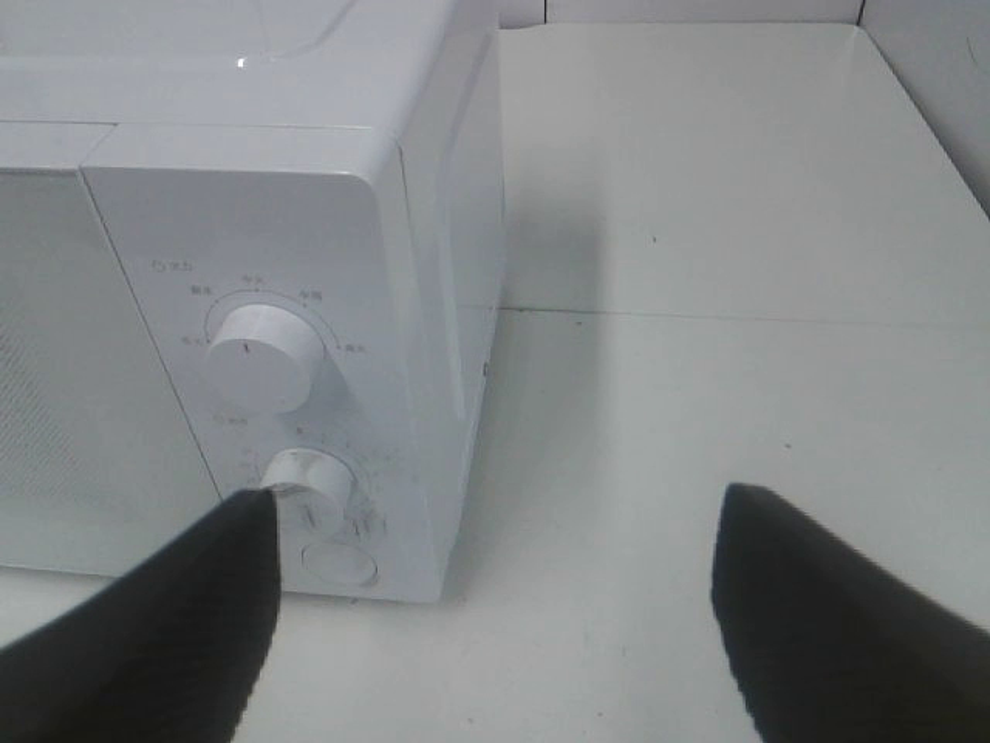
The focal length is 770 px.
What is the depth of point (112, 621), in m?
0.079
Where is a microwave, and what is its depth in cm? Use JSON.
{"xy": [252, 205], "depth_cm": 24.1}
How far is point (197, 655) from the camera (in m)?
0.090
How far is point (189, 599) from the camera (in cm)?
8.8
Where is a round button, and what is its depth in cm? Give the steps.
Pixel: (266, 352)
Opposite edges: (212, 339), (315, 378)
Size in the image = √((315 − 212)² + (378 − 339)²) = 110 px
Actual size ≈ 3.6 cm
Distance = focal length × actual size / size in the image = 770 × 3.6 / 110 = 25.2 cm
